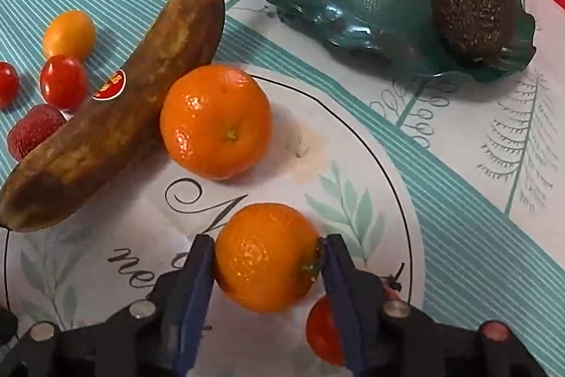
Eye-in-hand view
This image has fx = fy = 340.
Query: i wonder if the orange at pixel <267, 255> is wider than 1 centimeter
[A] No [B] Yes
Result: B
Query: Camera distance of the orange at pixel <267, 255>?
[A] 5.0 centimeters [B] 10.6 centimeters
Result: B
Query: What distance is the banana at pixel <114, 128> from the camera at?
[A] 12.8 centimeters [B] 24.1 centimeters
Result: A
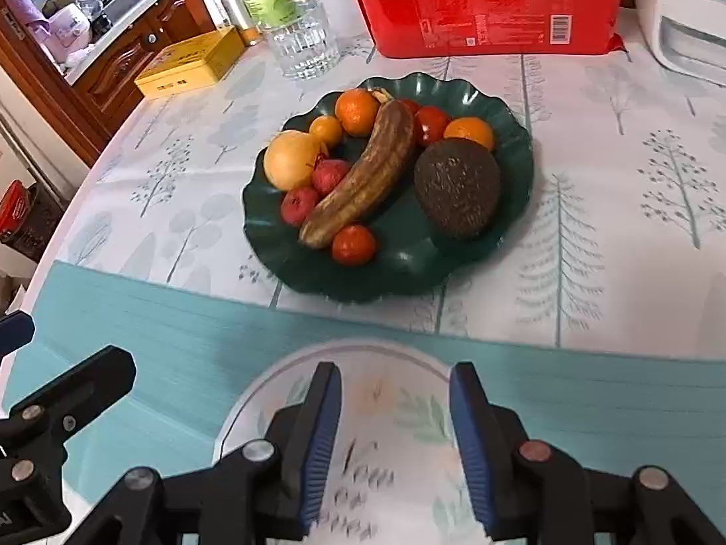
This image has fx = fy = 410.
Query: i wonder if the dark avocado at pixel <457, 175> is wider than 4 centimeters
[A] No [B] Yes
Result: B
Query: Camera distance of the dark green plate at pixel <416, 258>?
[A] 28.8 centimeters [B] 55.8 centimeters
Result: A
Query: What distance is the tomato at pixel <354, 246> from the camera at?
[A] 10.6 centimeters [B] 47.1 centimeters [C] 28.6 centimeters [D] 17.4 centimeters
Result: C
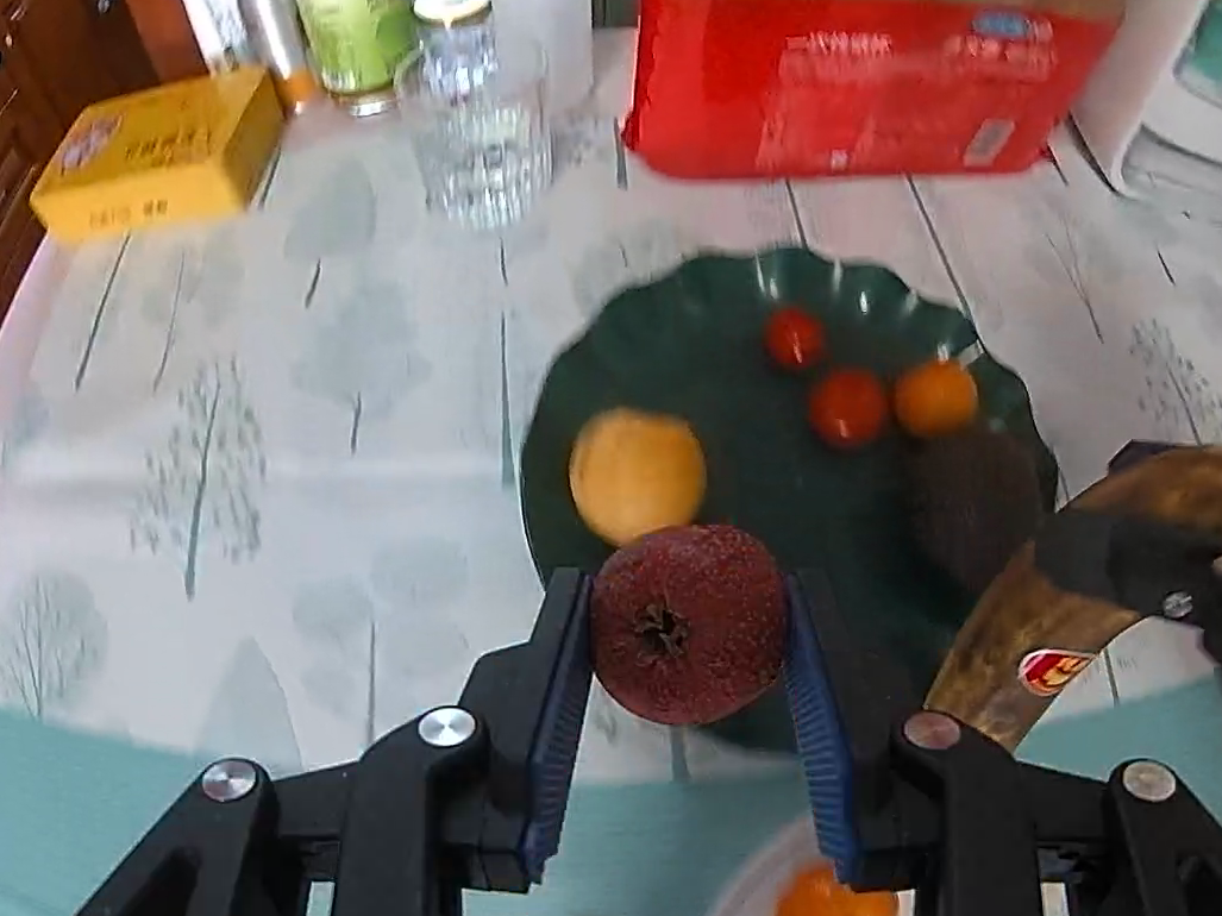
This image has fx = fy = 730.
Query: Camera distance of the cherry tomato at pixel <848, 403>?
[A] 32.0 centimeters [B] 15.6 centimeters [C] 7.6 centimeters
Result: A
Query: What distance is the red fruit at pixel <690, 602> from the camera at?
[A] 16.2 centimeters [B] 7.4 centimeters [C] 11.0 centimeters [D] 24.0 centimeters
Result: C
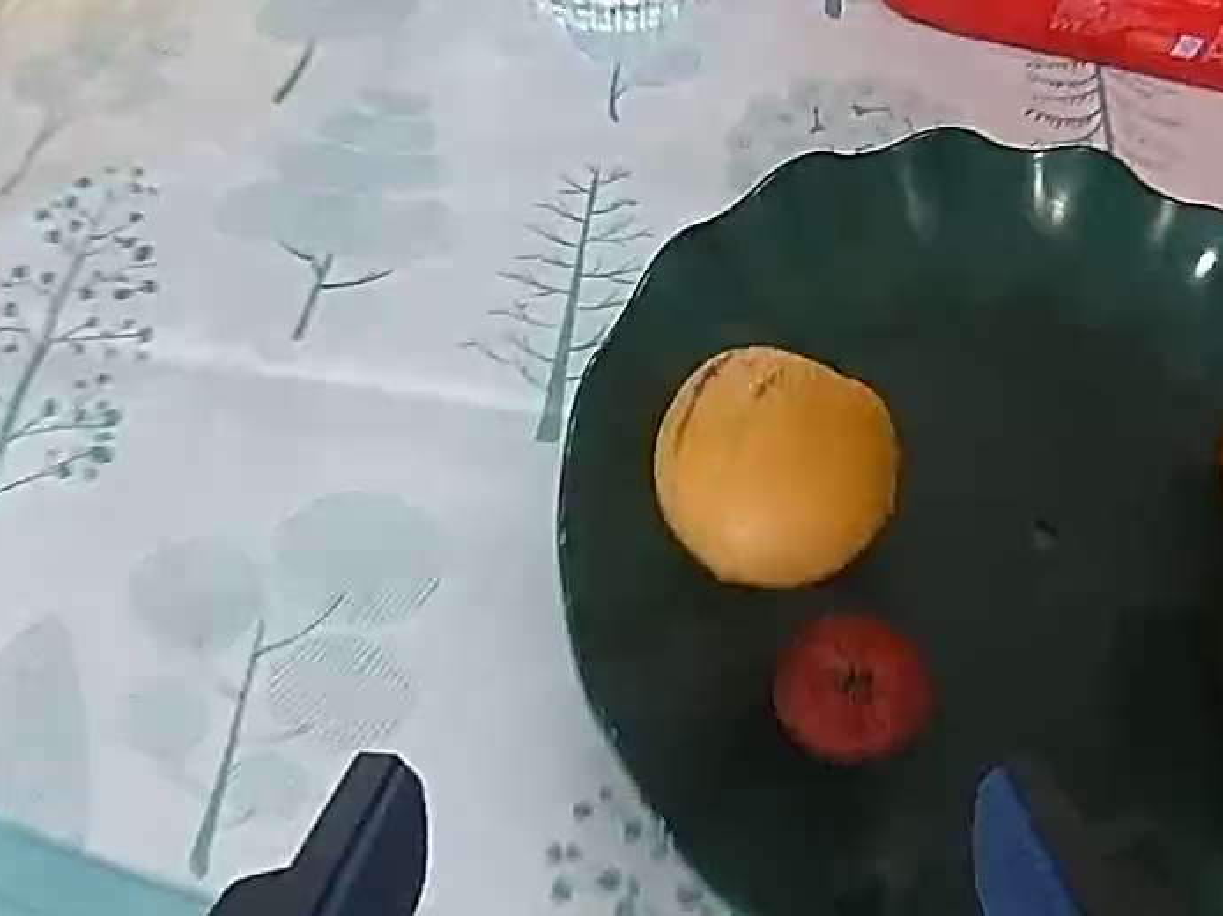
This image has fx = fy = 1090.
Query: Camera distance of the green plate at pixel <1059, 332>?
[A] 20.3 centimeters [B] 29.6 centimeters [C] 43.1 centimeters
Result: B
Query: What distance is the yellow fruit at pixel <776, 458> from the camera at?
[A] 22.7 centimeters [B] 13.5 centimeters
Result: A
